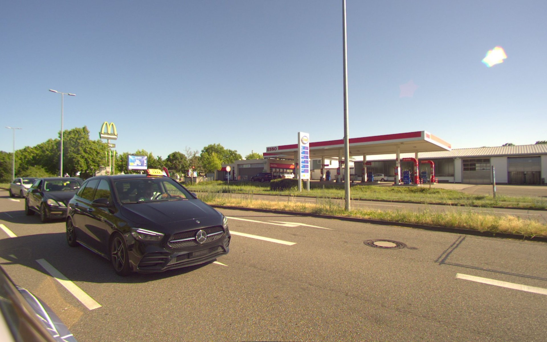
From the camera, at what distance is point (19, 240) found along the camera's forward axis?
6.79 metres

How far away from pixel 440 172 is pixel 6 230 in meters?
56.3

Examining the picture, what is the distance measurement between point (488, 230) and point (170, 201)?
23.8ft

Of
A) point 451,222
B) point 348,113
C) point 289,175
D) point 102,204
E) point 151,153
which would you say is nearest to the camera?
point 102,204

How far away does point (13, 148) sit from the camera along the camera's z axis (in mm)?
50991

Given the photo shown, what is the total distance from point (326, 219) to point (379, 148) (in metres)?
33.3

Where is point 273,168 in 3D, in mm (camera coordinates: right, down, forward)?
(812, -333, 56318)

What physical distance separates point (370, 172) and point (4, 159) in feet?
219

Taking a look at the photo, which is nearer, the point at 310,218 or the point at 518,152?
the point at 310,218

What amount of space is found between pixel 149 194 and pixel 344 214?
6118mm

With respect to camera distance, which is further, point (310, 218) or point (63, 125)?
point (63, 125)

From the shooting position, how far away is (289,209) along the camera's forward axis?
10803 mm

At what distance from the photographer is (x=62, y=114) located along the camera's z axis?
3019 centimetres

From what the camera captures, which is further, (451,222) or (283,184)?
(283,184)

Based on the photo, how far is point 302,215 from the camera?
1011 centimetres

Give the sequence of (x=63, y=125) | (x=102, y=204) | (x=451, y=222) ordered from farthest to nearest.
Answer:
(x=63, y=125) > (x=451, y=222) > (x=102, y=204)

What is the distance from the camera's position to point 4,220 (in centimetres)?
1035

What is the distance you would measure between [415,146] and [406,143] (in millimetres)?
3960

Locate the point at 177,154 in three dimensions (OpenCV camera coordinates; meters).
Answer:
(-23.35, -3.75, 72.40)

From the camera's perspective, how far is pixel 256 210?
37.7 ft

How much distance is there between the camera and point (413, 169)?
140 feet

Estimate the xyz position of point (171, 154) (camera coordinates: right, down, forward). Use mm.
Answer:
(-25062, -3802, 73125)

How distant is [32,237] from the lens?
7161mm
